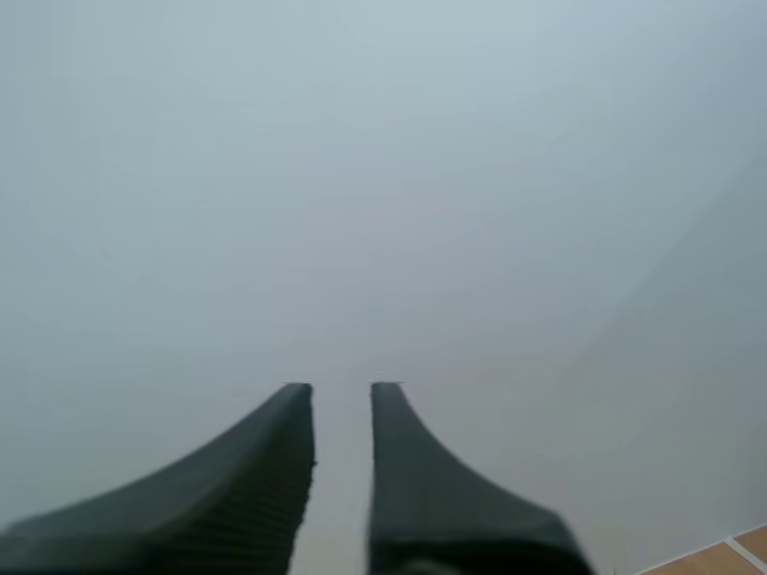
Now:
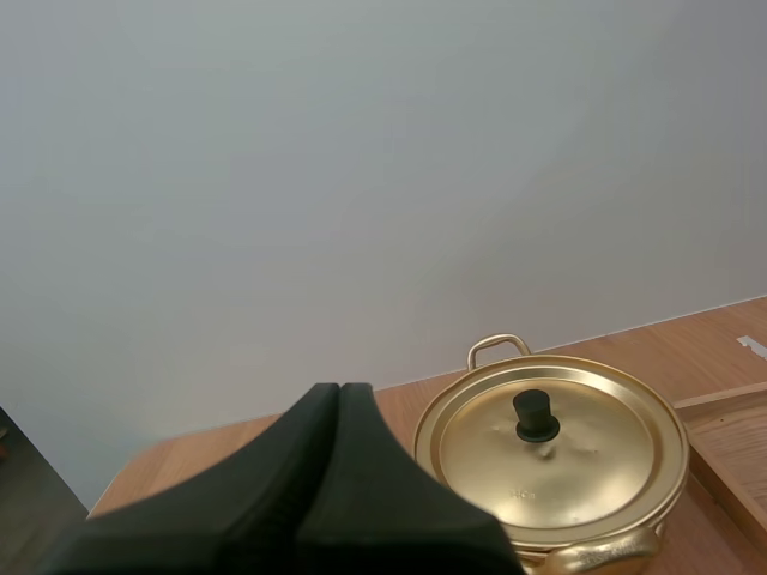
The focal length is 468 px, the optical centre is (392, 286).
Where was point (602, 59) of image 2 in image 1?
[519, 397]
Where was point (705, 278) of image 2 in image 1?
[616, 553]
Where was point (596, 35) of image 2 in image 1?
[513, 381]
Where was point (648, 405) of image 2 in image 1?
out of view
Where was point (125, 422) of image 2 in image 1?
out of view
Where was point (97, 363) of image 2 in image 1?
out of view
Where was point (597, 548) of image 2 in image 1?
out of view
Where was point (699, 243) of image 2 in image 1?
[608, 526]
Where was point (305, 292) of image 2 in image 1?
out of view
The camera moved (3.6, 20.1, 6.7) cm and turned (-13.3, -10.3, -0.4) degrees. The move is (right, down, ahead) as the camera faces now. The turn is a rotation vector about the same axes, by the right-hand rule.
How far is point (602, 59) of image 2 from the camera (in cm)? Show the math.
In image 1: (519, 397)
Lens distortion: small
Corrected for the turn = (519, 397) rotated by (13.3, 10.3, 0.4) degrees = (610, 291)
Disparity in y = 291 - 59 = 232 px
Pixels from centre = 291 - 286 = 5 px
Depth = (focal length · move down - pixels from centre · move ahead) / disparity = (468 · 20.1 - 5 · 6.7) / 232 = (9406.8 - 33.5) / 232 = 9373.3 / 232 = 40.4 cm
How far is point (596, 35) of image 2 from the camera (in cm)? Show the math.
In image 1: (513, 381)
Lens distortion: small
Corrected for the turn = (513, 381) rotated by (13.3, 10.3, 0.4) degrees = (605, 275)
Disparity in y = 275 - 35 = 240 px
Pixels from centre = 275 - 286 = -11 px
Depth = (focal length · move down - pixels from centre · move ahead) / disparity = (468 · 20.1 - (-11) · 6.7) / 240 = (9406.8 - (-73.7)) / 240 = 9480.5 / 240 = 39.5 cm
